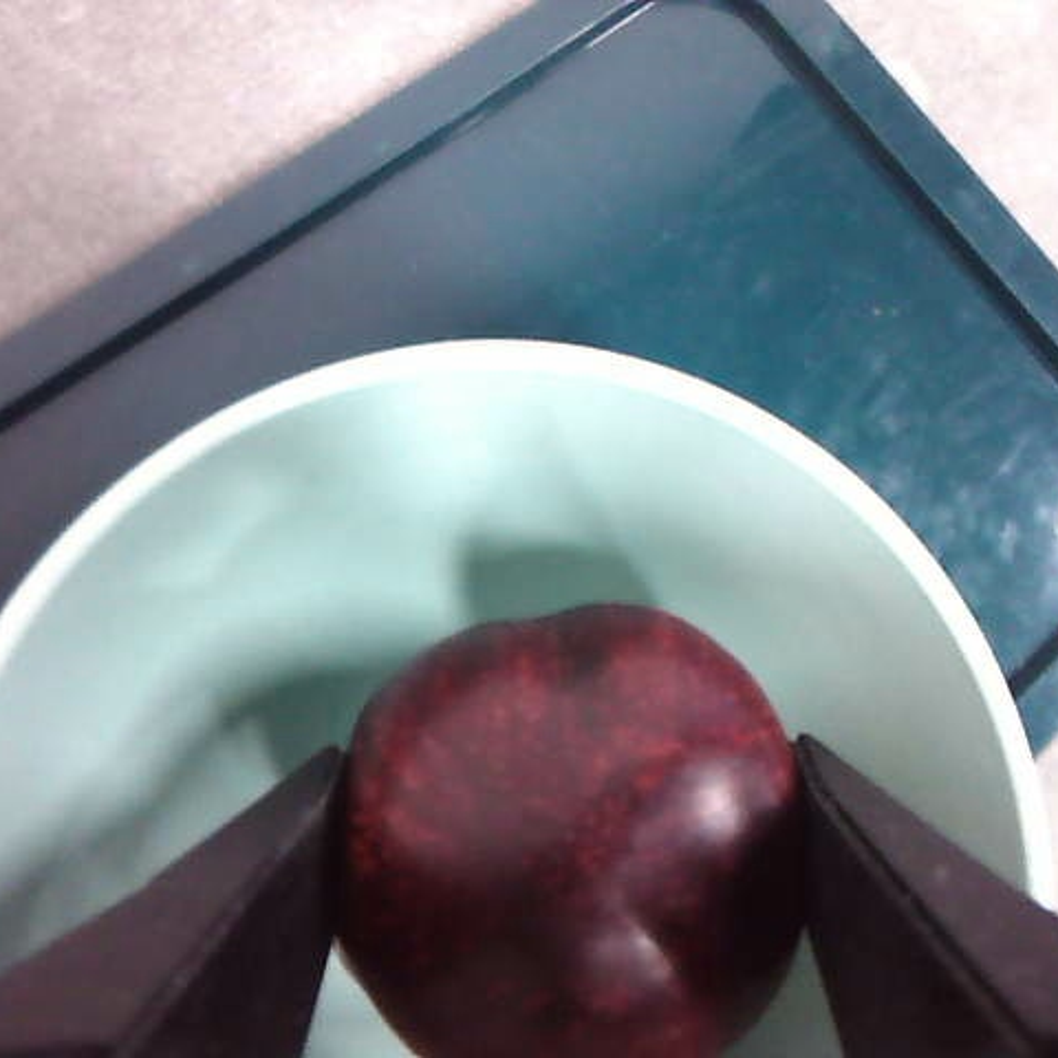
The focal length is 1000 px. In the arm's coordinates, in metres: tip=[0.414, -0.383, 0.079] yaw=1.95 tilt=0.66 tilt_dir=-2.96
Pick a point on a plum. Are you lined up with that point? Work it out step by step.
Plum: at (569, 827)
Going straight down, the gripper lands at: (582, 770)
Gap right in the picture: about -0.006 m
Gap up in the picture: about -0.006 m
Picture right, in the arm's axes = (cos(yaw), sin(yaw)) = (cos(1.95), sin(1.95)) = (-0.370, 0.929)
Picture up, in the arm's axes = (-sin(yaw), cos(yaw)) = (-0.929, -0.370)
Move = gap right * picture right + gap up * picture up = -0.006 * (-0.370, 0.929) + (-0.006) * (-0.929, -0.370) = (0.008, -0.003) m
Target = tip + move = (0.414, -0.383) + (0.008, -0.003) = (0.422, -0.386) m
Distance to move = sqrt(0.008^2 + (-0.003)^2) = 0.009 m
Lined up (within 0.02 m)? 0.009 < 0.02, so yes
